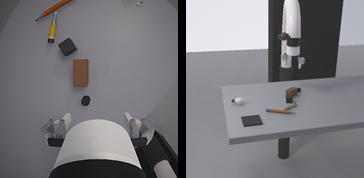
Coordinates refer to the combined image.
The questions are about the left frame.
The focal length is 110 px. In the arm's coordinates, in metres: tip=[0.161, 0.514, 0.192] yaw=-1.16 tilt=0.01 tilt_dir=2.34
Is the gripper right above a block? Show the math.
Block: at (80, 73)
Going straight down, the gripper lands at: (97, 92)
Error right in the image ≈ -0.037 m
Error up in the image ≈ 0.057 m
Image right, in the arm's axes = (cos(yaw), sin(yaw)) = (cos(-1.16), sin(-1.16)) = (0.399, -0.917)
Image up, in the arm's axes = (-sin(yaw), cos(yaw)) = (0.917, 0.399)
Move = error right × image right + error up × image up = -0.037 × (0.399, -0.917) + 0.057 × (0.917, 0.399) = (0.038, 0.057) m
New position = tip + move = (0.161, 0.514) + (0.038, 0.057) = (0.199, 0.571) m
Distance to move = √(0.038² + 0.057²) = 0.069 m
Lined up (within 0.02 m)? 0.069 ≥ 0.02, so no
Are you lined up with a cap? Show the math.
Cap: at (86, 101)
Going straight down, the gripper lands at: (97, 92)
Error right in the image ≈ -0.030 m
Error up in the image ≈ -0.016 m
Image right, in the arm's axes = (cos(yaw), sin(yaw)) = (cos(-1.16), sin(-1.16)) = (0.399, -0.917)
Image up, in the arm's axes = (-sin(yaw), cos(yaw)) = (0.917, 0.399)
Move = error right × image right + error up × image up = -0.030 × (0.399, -0.917) + (-0.016) × (0.917, 0.399) = (-0.027, 0.021) m
New position = tip + move = (0.161, 0.514) + (-0.027, 0.021) = (0.134, 0.535) m
Distance to move = √((-0.027)² + 0.021²) = 0.034 m
Lined up (within 0.02 m)? 0.034 ≥ 0.02, so no
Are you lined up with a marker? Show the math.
Marker: at (52, 30)
Going straight down, the gripper lands at: (97, 92)
Error right in the image ≈ -0.112 m
Error up in the image ≈ 0.171 m
Image right, in the arm's axes = (cos(yaw), sin(yaw)) = (cos(-1.16), sin(-1.16)) = (0.399, -0.917)
Image up, in the arm's axes = (-sin(yaw), cos(yaw)) = (0.917, 0.399)
Move = error right × image right + error up × image up = -0.112 × (0.399, -0.917) + 0.171 × (0.917, 0.399) = (0.112, 0.171) m
New position = tip + move = (0.161, 0.514) + (0.112, 0.171) = (0.273, 0.685) m
Distance to move = √(0.112² + 0.171²) = 0.204 m
Lined up (within 0.02 m)? 0.204 ≥ 0.02, so no
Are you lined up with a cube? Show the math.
Cube: at (67, 47)
Going straight down, the gripper lands at: (97, 92)
Error right in the image ≈ -0.069 m
Error up in the image ≈ 0.118 m
Image right, in the arm's axes = (cos(yaw), sin(yaw)) = (cos(-1.16), sin(-1.16)) = (0.399, -0.917)
Image up, in the arm's axes = (-sin(yaw), cos(yaw)) = (0.917, 0.399)
Move = error right × image right + error up × image up = -0.069 × (0.399, -0.917) + 0.118 × (0.917, 0.399) = (0.081, 0.110) m
New position = tip + move = (0.161, 0.514) + (0.081, 0.110) = (0.242, 0.624) m
Distance to move = √(0.081² + 0.110²) = 0.137 m
Lined up (within 0.02 m)? 0.137 ≥ 0.02, so no
